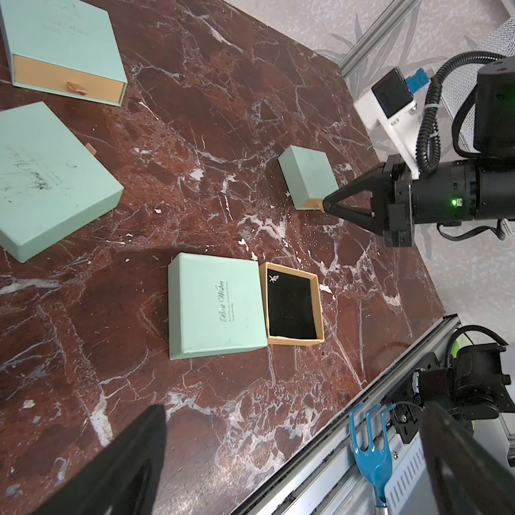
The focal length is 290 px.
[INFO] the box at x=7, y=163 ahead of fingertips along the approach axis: 161 millimeters
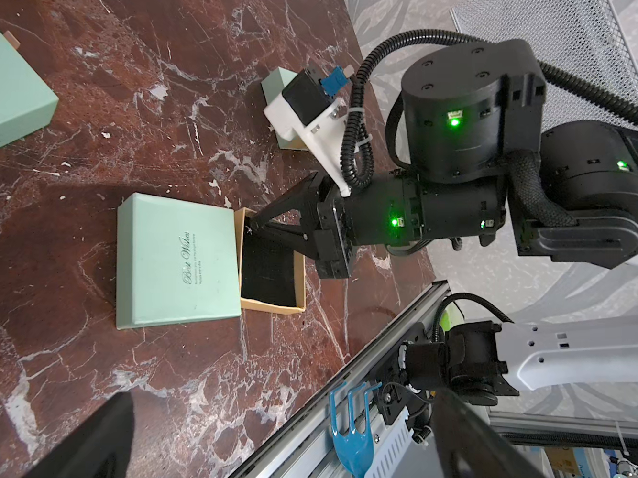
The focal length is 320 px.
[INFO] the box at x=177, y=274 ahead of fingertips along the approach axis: 143 millimeters
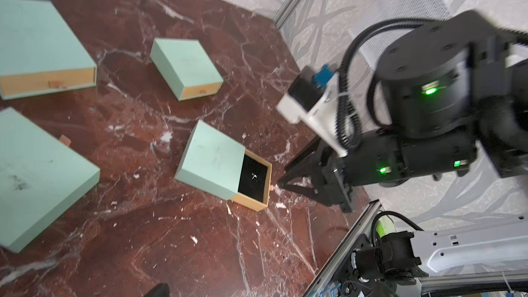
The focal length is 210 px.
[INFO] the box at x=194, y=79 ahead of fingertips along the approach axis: 339 millimeters
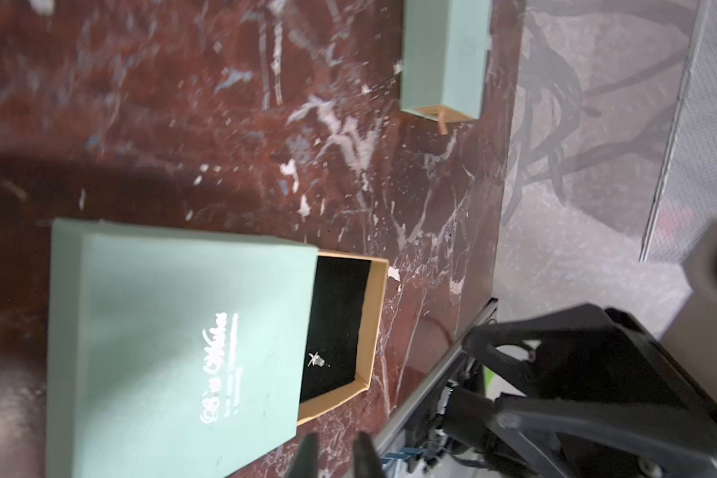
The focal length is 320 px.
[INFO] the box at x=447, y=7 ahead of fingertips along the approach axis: 215 millimeters
